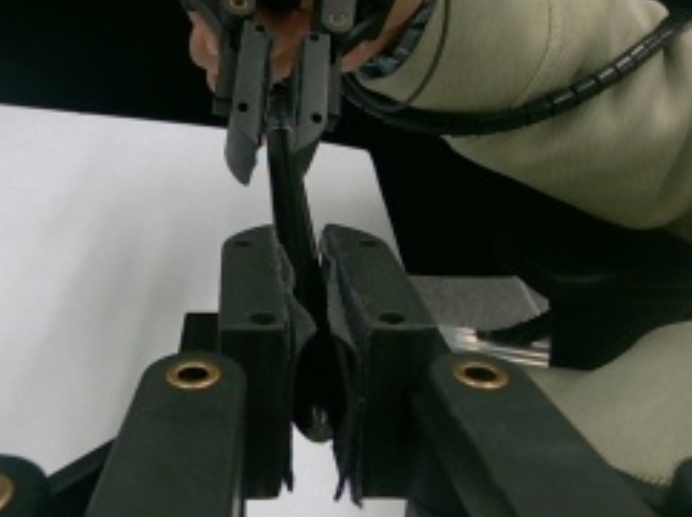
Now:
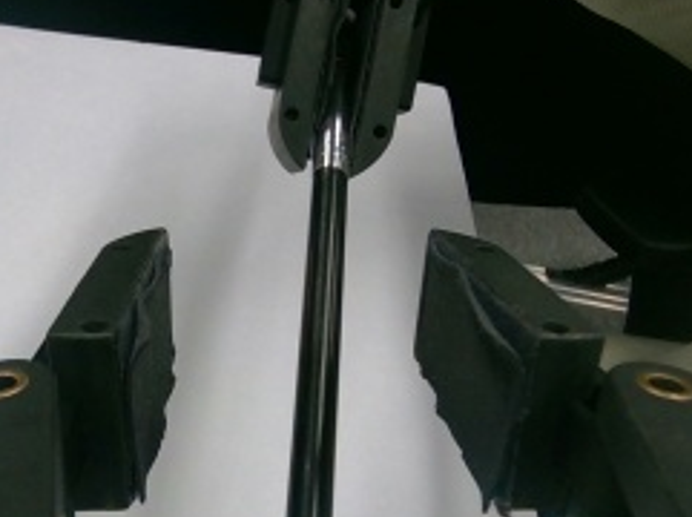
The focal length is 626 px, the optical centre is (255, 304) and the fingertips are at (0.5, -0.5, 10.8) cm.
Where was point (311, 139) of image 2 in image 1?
[259, 129]
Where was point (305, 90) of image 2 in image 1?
[251, 89]
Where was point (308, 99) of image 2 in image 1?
[254, 95]
